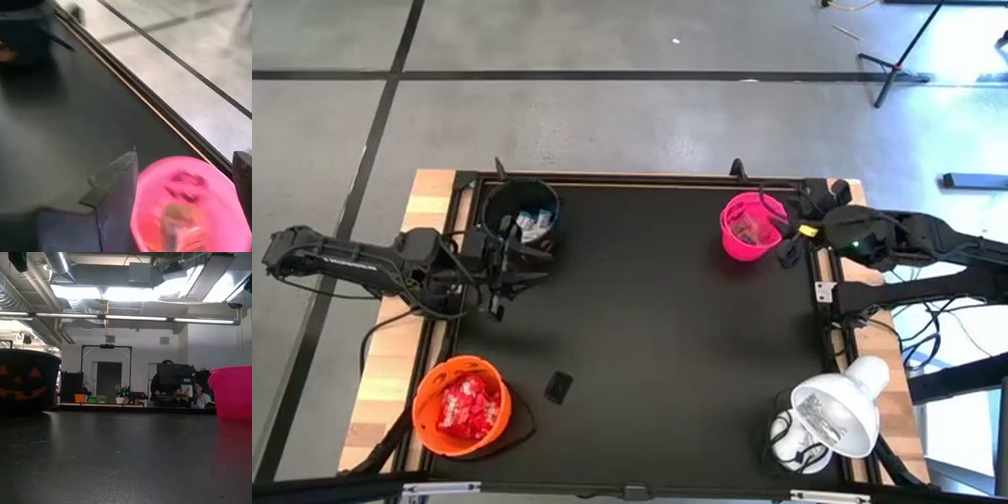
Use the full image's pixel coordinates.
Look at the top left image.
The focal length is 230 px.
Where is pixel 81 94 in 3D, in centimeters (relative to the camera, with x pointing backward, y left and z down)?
(-53.5, 9.7, -7.2)

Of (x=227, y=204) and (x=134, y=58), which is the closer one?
(x=227, y=204)

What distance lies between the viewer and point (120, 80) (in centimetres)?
57.7

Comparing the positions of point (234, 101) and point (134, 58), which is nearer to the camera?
point (234, 101)

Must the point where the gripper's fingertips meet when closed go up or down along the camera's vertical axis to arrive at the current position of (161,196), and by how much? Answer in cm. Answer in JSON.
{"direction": "down", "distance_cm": 9.4}

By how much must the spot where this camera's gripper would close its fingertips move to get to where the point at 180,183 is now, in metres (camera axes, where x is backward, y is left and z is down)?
(-0.243, -0.057, 0.073)

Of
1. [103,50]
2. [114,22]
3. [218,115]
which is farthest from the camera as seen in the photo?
[114,22]

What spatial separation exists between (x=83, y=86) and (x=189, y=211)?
363 mm

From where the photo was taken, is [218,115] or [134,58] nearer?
[218,115]

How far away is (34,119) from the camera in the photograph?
18.91 inches

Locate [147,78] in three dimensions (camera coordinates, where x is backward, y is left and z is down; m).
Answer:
(-1.858, -0.178, -0.386)

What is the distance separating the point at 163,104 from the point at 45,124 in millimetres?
246

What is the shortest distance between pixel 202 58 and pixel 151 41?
0.54 meters

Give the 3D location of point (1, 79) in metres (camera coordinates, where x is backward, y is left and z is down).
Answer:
(-0.543, 0.267, -0.101)

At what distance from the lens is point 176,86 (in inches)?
72.42

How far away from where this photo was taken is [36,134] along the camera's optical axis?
18.07 inches

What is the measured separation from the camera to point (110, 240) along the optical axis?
0.217 feet

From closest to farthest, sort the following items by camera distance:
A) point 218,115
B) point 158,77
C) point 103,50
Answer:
point 103,50, point 218,115, point 158,77

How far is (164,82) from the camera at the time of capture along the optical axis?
6.092 feet

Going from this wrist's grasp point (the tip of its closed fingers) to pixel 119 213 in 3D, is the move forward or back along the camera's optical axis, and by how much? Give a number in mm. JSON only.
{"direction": "back", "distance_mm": 33}

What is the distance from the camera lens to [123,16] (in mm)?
2472

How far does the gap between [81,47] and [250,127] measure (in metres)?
1.47

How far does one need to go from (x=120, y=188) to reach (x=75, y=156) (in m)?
0.37

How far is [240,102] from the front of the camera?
1.79 metres

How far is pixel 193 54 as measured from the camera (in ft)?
7.09

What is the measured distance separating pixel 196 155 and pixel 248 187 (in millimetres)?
384

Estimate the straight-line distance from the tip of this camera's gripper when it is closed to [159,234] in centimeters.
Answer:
27.6
